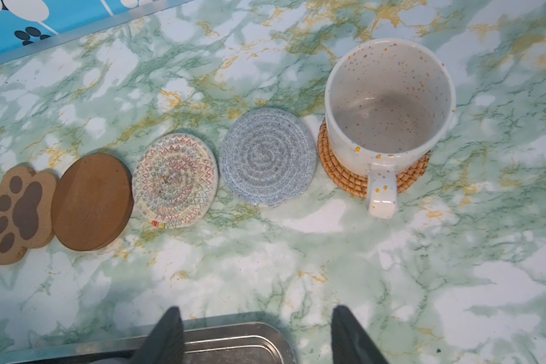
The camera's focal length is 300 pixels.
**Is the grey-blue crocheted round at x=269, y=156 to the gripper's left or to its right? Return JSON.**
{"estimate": "right"}

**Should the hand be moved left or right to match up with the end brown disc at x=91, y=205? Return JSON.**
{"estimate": "left"}

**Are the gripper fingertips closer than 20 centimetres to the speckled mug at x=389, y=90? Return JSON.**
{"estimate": false}

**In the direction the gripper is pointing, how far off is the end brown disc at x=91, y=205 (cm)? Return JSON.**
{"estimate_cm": 23.0}

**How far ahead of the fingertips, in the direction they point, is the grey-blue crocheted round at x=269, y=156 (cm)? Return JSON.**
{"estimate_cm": 23.2}

